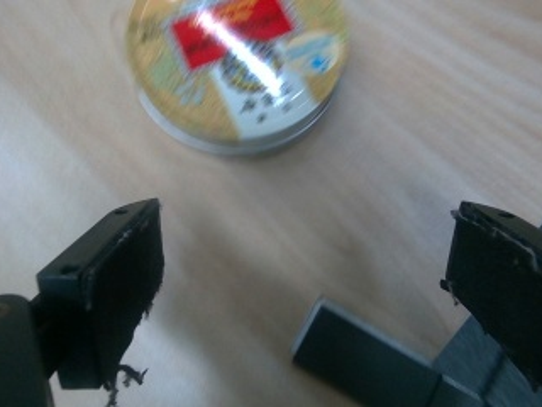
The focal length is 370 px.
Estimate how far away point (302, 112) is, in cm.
11.0
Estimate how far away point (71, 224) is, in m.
0.127
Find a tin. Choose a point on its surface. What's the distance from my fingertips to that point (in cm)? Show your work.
Where the fingertips would meet: pixel (297, 224), depth ~ 11.2 cm
Tin: pixel (237, 68), depth ~ 11.2 cm
Forward = object depth - fingertip depth = 11.2 - 11.2 = 0.0 cm
Right of the fingertips ~ -1.8 cm
Down from the fingertips ~ -4.7 cm
Total distance = sqrt(forward**2 + right**2 + down**2) = sqrt(0.0**2 + (-1.8)**2 + (-4.7)**2) = 5.0 cm
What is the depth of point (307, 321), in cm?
12.3
